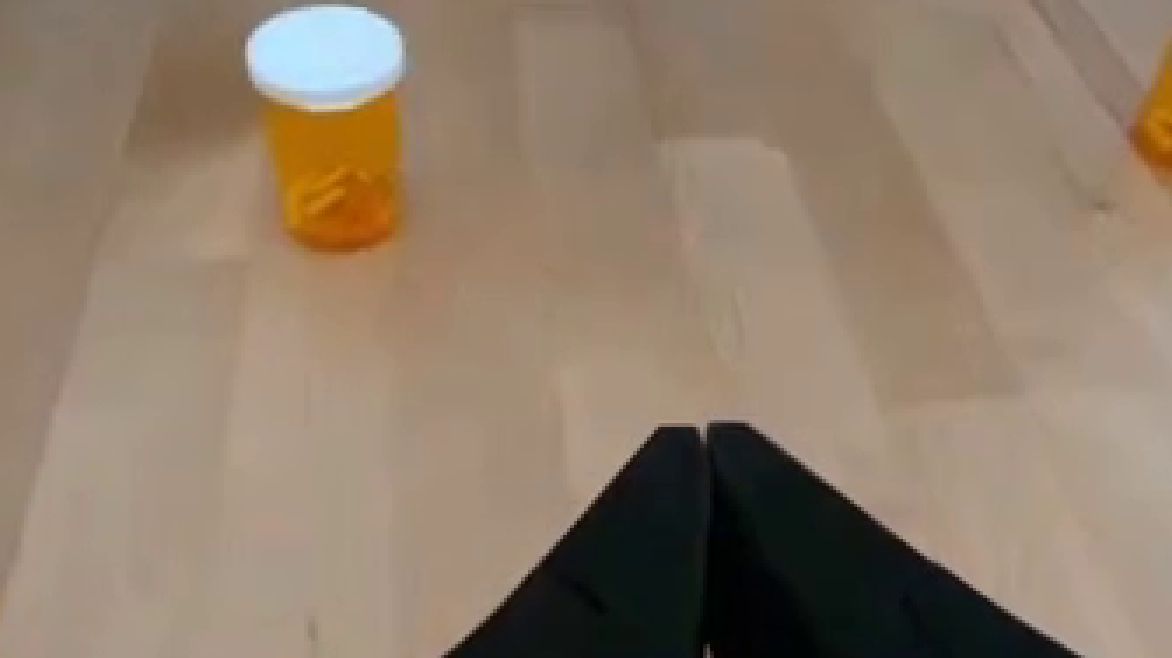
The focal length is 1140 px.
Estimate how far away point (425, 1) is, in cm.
47.5
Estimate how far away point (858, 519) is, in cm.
8.4
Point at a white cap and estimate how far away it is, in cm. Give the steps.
Pixel: (323, 47)
Endpoints: (246, 57), (404, 57)
Size in the image = 404 - 246 = 158 px
Physical size ≈ 4.5 cm
Distance = focal length · physical size / size in the image = 1140 · 4.5 / 158 = 32.5 cm
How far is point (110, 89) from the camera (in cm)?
41.7
